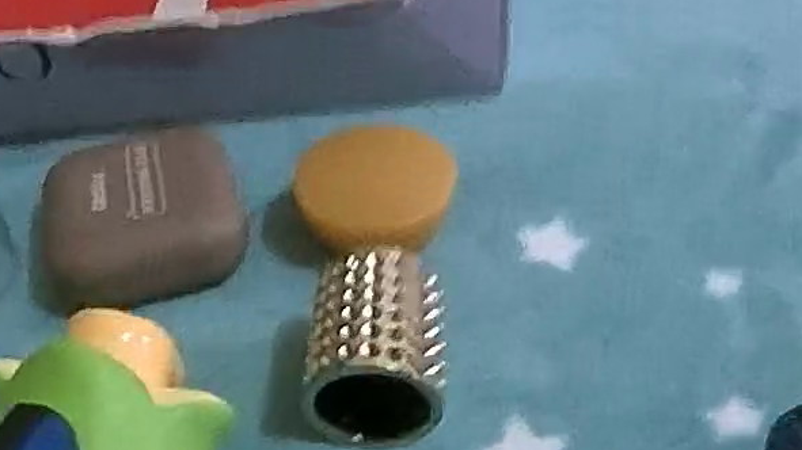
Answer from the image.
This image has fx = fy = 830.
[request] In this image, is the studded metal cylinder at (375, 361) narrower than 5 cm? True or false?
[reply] True
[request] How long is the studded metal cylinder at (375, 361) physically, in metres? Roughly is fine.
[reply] 0.04 m end to end.
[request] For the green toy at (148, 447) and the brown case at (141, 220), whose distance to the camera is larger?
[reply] The brown case, I'd say.
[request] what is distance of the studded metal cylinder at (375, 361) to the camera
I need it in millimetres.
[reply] 139 mm.
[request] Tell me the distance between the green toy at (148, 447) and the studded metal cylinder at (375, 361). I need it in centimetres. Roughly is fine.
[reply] Somewhere around 4 cm.
